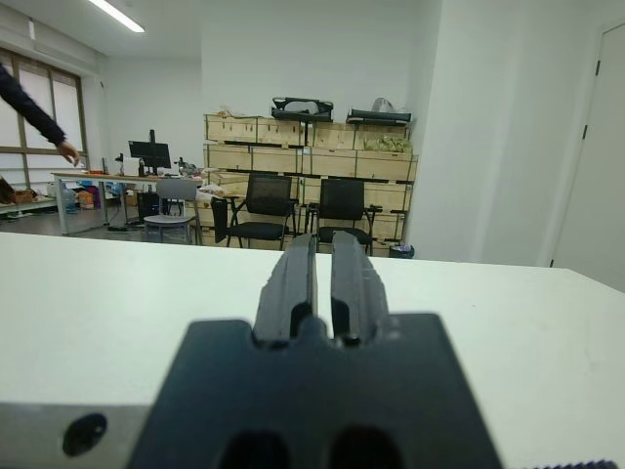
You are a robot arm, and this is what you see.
Prompt: Work out how far the spot at (99, 399) is from the camera's viewpoint.
Response: 0.22 m

Prompt: Need the farther of the spot at (473, 224) and the spot at (259, 78) from the camera.
Response: the spot at (259, 78)

Prompt: Please estimate how far the spot at (426, 163) lies from the spot at (259, 78).
Response: 2.05 m

Prompt: State how much farther from the camera the spot at (248, 149) is than the spot at (426, 163).
Response: 0.52 m

Prompt: What's the depth to the spot at (213, 292)?
Response: 0.42 m

Prompt: Distance of the spot at (487, 114) from the lens?
Response: 2.42 m

